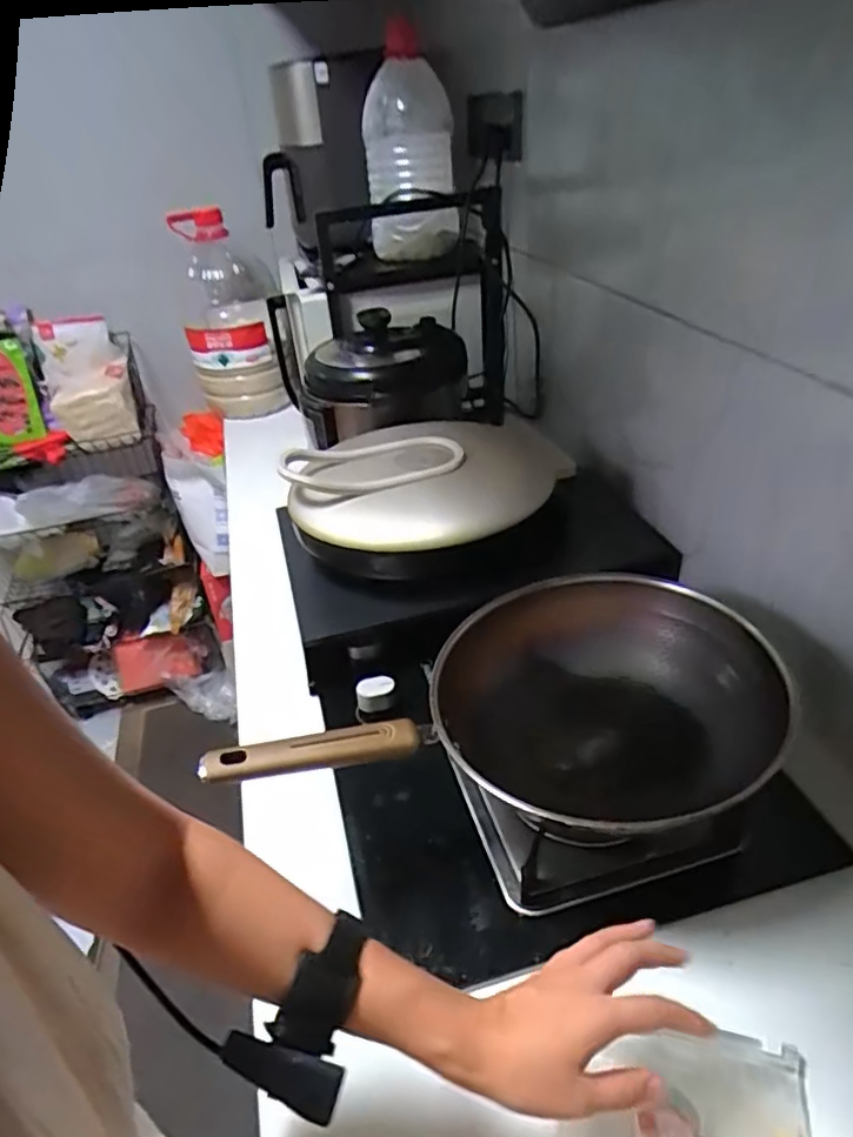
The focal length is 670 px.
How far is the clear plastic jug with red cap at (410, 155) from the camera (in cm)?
118.3
